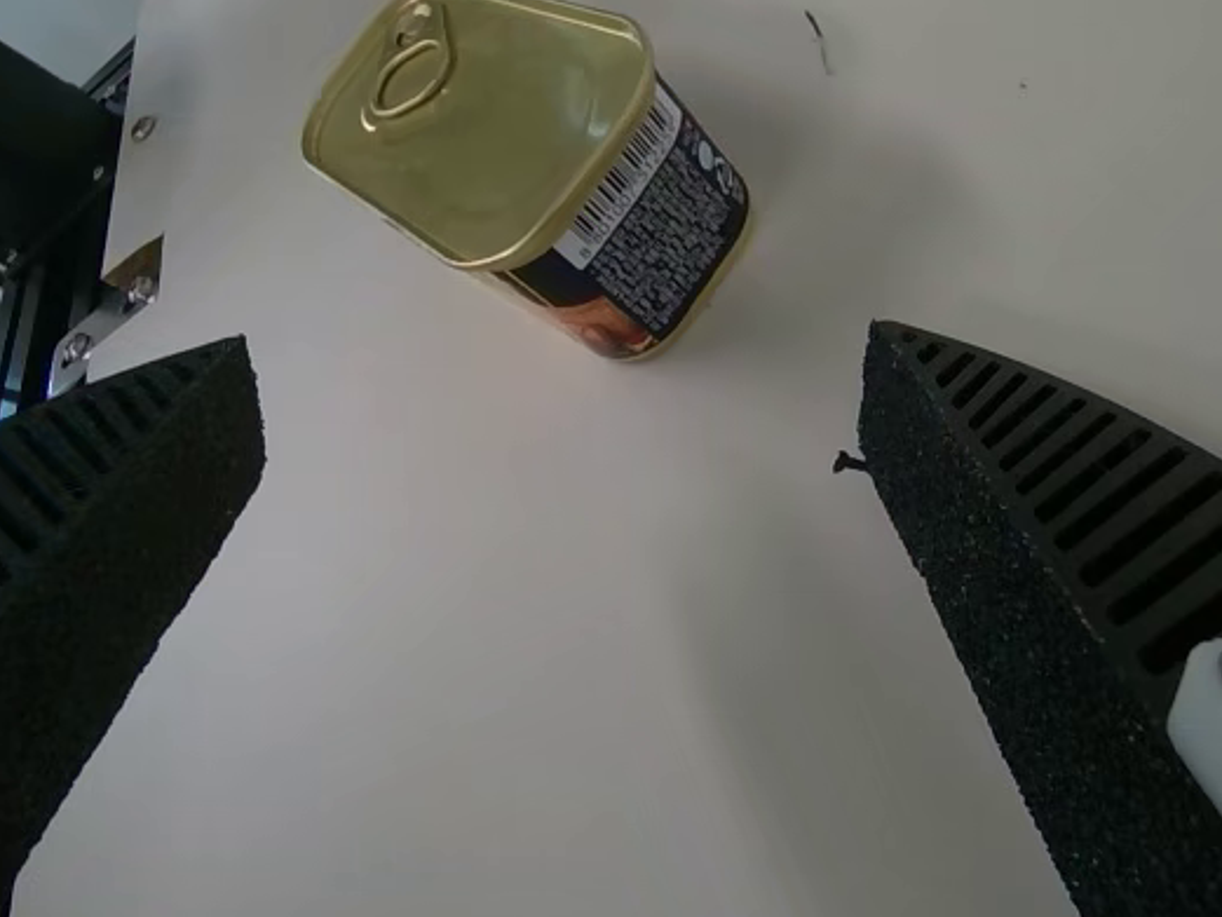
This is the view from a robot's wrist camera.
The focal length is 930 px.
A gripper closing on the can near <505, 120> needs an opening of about 6 centimetres.
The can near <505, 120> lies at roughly 19 centimetres from the camera.
